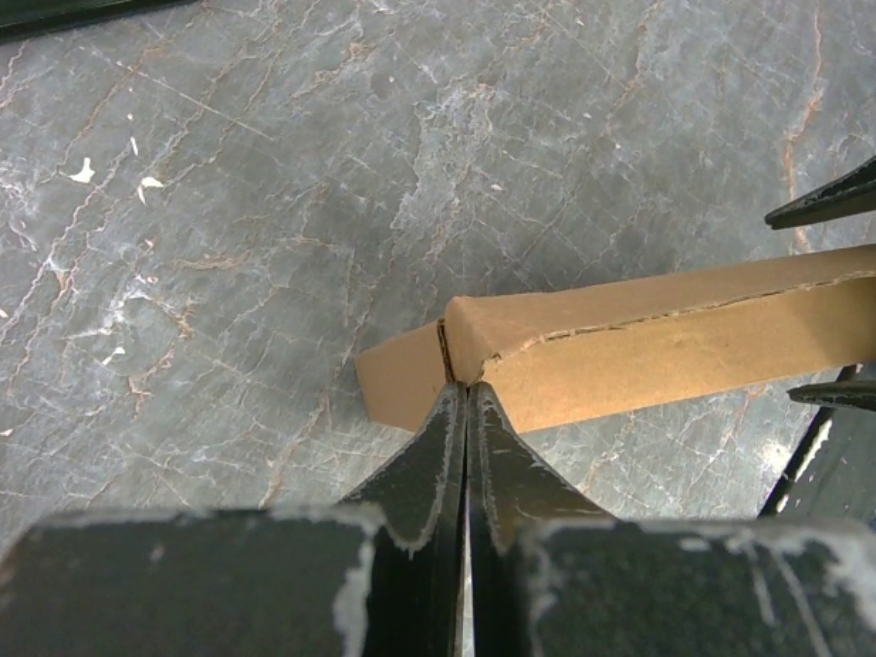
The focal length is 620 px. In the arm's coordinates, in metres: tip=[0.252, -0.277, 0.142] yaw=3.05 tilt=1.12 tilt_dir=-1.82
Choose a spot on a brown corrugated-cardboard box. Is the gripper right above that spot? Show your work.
Brown corrugated-cardboard box: at (584, 352)
Going straight down, the gripper lands at: (396, 416)
Error right in the image ≈ 0.032 m
Error up in the image ≈ 0.012 m
Image right, in the arm's axes = (cos(yaw), sin(yaw)) = (cos(3.05), sin(3.05)) = (-0.996, 0.091)
Image up, in the arm's axes = (-sin(yaw), cos(yaw)) = (-0.091, -0.996)
Move = error right * image right + error up * image up = 0.032 * (-0.996, 0.091) + 0.012 * (-0.091, -0.996) = (-0.033, -0.009) m
Goal = tip + move = (0.252, -0.277) + (-0.033, -0.009) = (0.219, -0.286) m
Length of the move = sqrt((-0.033)^2 + (-0.009)^2) = 0.034 m
Lined up (within 0.02 m)? 0.034 >= 0.02, so no
